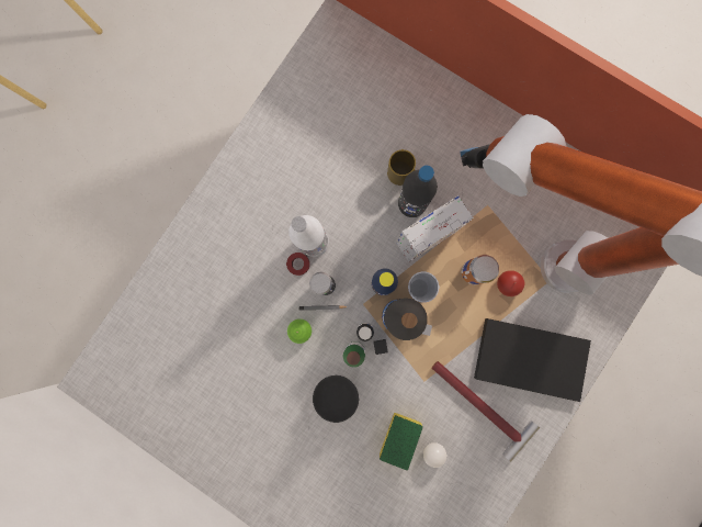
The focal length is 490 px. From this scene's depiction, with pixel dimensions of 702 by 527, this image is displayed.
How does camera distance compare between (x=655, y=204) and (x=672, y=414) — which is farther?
(x=672, y=414)

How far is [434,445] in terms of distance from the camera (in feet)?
3.905

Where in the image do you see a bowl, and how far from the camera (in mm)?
(336, 399), 1241 mm

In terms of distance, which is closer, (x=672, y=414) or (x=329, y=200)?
(x=329, y=200)

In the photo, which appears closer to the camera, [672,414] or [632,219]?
[632,219]

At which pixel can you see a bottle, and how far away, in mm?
(405, 318), 947 mm

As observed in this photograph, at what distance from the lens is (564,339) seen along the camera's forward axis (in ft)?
3.972

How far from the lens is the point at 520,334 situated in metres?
1.215

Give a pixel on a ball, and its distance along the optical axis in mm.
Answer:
(434, 455), 1172 mm

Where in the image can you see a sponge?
(400,441)

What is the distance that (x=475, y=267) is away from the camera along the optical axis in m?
1.139

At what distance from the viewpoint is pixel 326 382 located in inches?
48.66

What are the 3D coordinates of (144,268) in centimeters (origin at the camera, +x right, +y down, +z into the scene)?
(-54.4, 1.3, 128.8)

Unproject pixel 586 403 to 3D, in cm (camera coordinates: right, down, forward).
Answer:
(87.8, 52.2, 182.6)

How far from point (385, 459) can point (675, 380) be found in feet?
4.231

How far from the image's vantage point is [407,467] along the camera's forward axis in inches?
46.73

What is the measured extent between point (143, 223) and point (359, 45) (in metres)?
1.131

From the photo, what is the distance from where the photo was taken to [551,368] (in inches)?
47.49

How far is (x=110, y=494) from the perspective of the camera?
1.019 metres

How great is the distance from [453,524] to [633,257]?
782mm

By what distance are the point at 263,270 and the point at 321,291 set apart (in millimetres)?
220
